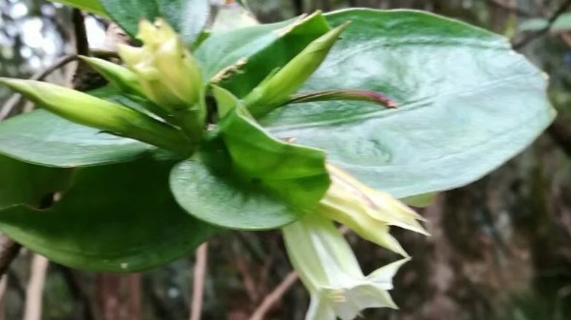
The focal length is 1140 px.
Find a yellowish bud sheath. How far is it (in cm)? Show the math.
Pixel: (100, 114)
Opposite edges: (2, 80), (189, 145)
Span in the image = √((189 - 2)² + (145 - 80)²) = 198 px
Physical span ≈ 5.0 cm
Depth = focal length × physical span / span in the image = 1140 × 5.0 / 198 = 28.8 cm
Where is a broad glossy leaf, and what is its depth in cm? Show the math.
Pixel: (430, 99)
Opposite edges: (262, 120), (545, 101)
Span in the image = √((545 - 262)² + (120 - 101)²) = 284 px
Physical span ≈ 7.7 cm
Depth = focal length × physical span / span in the image = 1140 × 7.7 / 284 = 30.9 cm
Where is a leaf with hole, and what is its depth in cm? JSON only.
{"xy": [108, 221], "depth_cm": 31.0}
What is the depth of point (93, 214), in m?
0.309
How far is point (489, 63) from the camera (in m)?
0.314
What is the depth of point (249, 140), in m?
0.275
